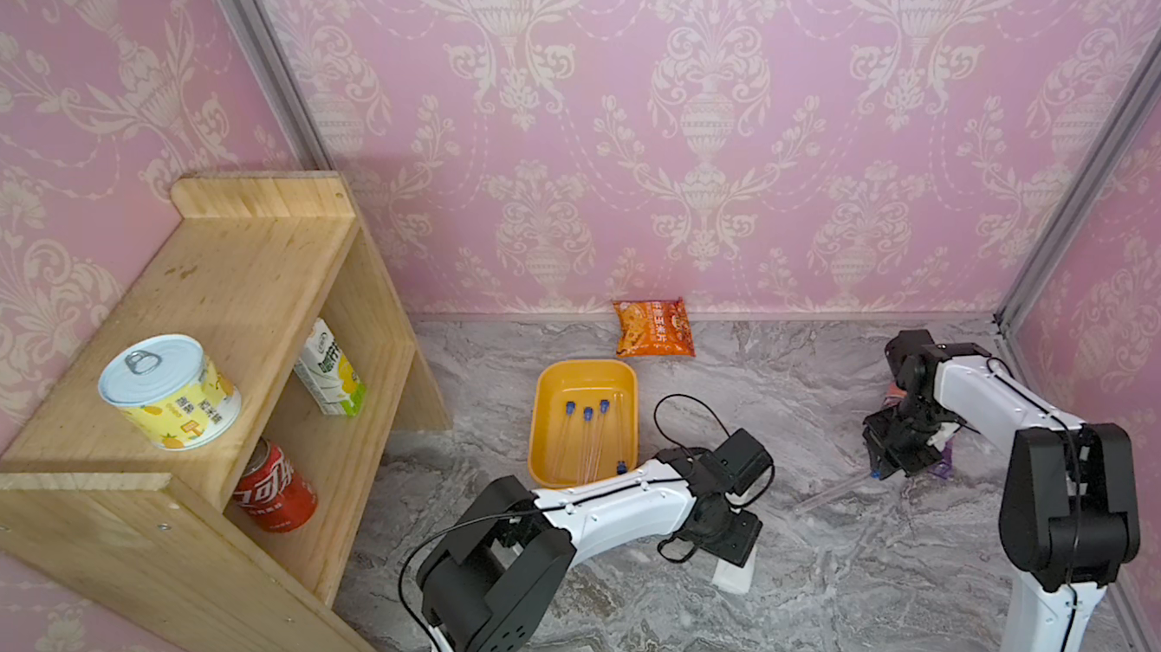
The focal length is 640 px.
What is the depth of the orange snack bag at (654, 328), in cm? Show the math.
Real size ≈ 13.9 cm
Edge pixels: (616, 329), (691, 326)
Apparent size = √((691 − 616)² + (329 − 326)²) = 75 px
Depth = focal length × real size ÷ apparent size = 640 × 13.9 ÷ 75 = 118.6 cm
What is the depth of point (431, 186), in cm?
104.4
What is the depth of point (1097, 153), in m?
0.976
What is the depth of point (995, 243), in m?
1.138
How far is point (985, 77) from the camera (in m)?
0.905
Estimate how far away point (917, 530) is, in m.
0.954
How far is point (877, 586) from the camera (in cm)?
90.3
